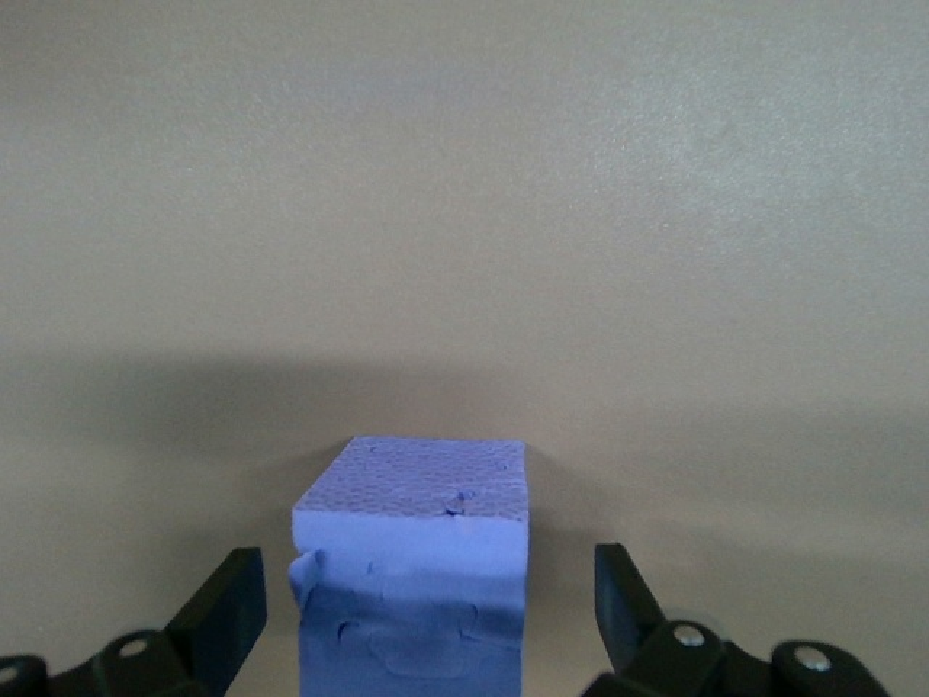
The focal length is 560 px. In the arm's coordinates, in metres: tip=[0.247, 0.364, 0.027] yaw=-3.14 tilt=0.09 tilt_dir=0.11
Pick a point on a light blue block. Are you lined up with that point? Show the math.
Light blue block: pixel (411, 530)
Spot straight below the gripper: (430, 555)
Gap right in the picture ~ 0.001 m
Gap up in the picture ~ 0.024 m
Picture right, in the arm's axes = (cos(yaw), sin(yaw)) = (cos(-3.14), sin(-3.14)) = (-1.000, -0.002)
Picture up, in the arm's axes = (-sin(yaw), cos(yaw)) = (0.002, -1.000)
Move = gap right * picture right + gap up * picture up = 0.001 * (-1.000, -0.002) + 0.024 * (0.002, -1.000) = (-0.001, -0.024) m
New position = tip + move = (0.247, 0.364) + (-0.001, -0.024) = (0.246, 0.340) m
Length of the move = sqrt((-0.001)**2 + (-0.024)**2) = 0.024 m
Lined up (within 0.02 m)? 0.024 >= 0.02, so no
